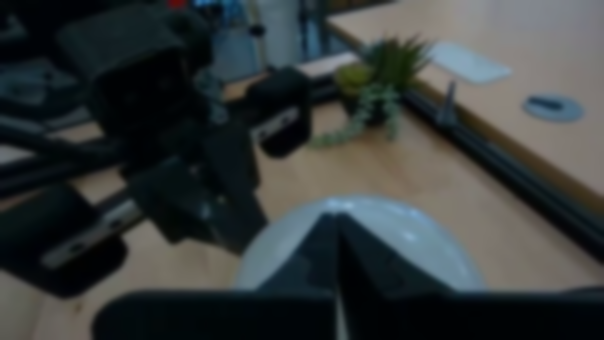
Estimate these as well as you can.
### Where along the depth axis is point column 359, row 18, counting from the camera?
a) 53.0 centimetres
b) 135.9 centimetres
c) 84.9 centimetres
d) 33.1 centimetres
c

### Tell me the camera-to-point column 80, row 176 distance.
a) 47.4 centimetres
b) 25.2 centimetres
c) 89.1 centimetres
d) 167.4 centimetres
a

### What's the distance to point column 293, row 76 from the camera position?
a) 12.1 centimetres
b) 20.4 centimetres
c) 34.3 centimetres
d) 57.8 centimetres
b

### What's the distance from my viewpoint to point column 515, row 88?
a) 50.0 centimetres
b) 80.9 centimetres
a

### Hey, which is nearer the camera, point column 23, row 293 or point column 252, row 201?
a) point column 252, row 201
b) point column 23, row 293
a

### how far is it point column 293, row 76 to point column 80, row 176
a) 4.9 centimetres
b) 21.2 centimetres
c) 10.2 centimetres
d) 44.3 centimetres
d

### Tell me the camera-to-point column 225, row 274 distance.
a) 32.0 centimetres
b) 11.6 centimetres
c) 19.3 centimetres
a

